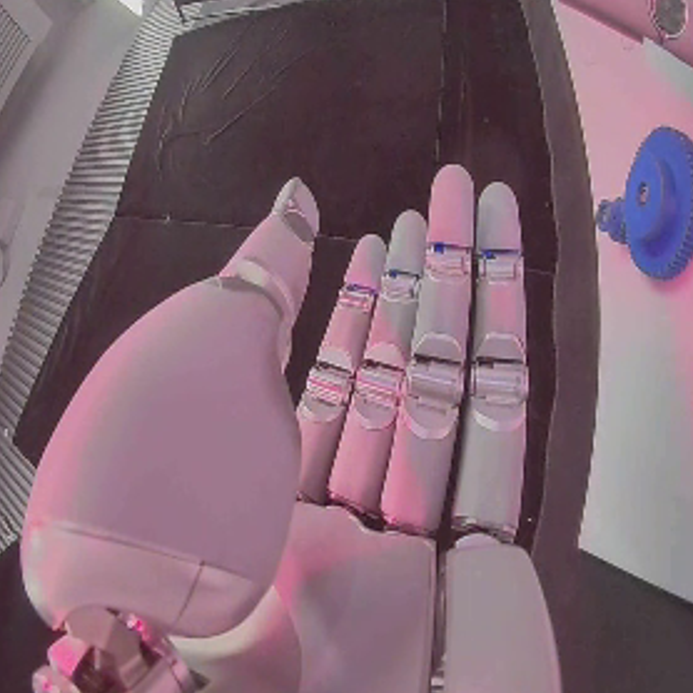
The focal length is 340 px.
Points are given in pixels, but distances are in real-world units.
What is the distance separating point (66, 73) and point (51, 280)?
3.810 feet

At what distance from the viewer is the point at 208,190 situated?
873mm

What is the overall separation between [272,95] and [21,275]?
4.146ft

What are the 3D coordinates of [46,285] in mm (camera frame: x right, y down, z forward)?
(-1183, -176, 982)

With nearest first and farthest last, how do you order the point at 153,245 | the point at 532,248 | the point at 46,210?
the point at 532,248, the point at 153,245, the point at 46,210

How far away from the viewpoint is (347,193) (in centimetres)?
76.8

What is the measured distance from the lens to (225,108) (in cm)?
92.7

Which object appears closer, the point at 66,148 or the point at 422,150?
the point at 422,150

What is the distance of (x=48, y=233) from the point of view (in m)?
1.057

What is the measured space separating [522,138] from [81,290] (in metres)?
1.350

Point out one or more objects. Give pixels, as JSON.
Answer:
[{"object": "blue gear", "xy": [664, 200]}]

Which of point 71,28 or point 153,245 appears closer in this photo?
point 153,245

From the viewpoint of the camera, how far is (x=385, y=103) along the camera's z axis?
31.04 inches

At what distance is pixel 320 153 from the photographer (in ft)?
2.646

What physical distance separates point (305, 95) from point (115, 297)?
2.485 ft

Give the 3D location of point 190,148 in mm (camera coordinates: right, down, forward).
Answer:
(-484, -514, 929)

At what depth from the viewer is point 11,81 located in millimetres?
984

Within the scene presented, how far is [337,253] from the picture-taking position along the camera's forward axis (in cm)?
74.2
